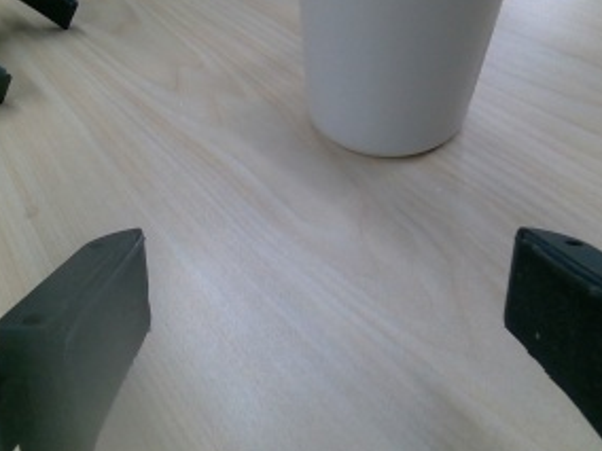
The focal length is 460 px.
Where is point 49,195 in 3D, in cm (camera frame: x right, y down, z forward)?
(-10.5, -1.2, 18.9)

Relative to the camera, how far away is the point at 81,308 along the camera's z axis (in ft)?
0.218

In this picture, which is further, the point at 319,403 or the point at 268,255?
the point at 268,255

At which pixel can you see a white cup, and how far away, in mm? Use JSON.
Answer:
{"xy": [399, 56], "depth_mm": 155}

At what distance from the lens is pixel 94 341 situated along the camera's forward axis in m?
0.070

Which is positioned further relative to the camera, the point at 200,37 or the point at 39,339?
the point at 200,37

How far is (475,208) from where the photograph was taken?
0.174m

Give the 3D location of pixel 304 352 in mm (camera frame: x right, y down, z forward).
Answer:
(1, 39, 140)

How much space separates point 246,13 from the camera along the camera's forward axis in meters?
0.286

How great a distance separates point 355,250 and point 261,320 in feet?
0.137

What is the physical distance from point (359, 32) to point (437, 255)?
80 mm

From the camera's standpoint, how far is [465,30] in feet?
0.498

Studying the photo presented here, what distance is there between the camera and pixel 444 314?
0.480ft

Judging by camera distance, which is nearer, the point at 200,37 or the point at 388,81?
the point at 388,81

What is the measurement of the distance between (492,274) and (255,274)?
0.080m

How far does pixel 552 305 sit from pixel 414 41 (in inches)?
3.99

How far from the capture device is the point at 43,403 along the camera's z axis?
0.204 feet

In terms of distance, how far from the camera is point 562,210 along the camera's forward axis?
0.564 ft
